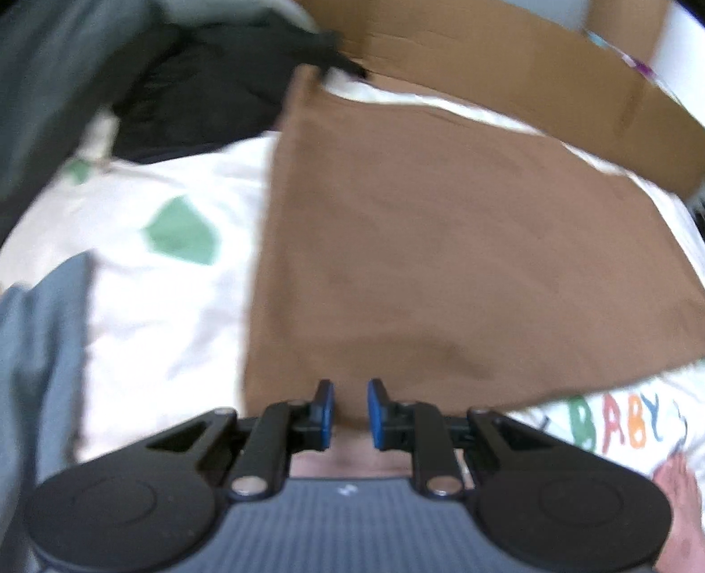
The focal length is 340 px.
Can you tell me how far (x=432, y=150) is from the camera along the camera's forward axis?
299 mm

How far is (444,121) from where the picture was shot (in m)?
0.34

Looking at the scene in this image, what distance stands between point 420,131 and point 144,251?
0.911 ft

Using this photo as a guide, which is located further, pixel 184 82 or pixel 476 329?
pixel 184 82

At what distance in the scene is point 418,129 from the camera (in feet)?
1.04

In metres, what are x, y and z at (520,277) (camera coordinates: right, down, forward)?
(0.120, -0.008, 0.219)

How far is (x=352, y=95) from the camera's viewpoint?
0.35 meters

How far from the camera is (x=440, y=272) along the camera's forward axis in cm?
20.6

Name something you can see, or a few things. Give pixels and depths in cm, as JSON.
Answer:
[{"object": "garment", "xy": [440, 262], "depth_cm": 21.1}]

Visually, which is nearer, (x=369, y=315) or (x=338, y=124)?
(x=369, y=315)

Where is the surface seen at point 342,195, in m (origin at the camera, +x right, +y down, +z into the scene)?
(-0.007, -0.065, 0.234)

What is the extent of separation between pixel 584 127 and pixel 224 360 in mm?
647

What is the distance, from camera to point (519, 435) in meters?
0.08

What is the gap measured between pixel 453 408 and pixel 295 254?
124 millimetres

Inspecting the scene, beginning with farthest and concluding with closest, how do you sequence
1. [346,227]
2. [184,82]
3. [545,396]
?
1. [184,82]
2. [346,227]
3. [545,396]

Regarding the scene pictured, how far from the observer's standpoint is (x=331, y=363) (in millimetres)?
169

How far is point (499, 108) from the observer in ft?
1.63

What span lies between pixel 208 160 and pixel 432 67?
17.84 inches
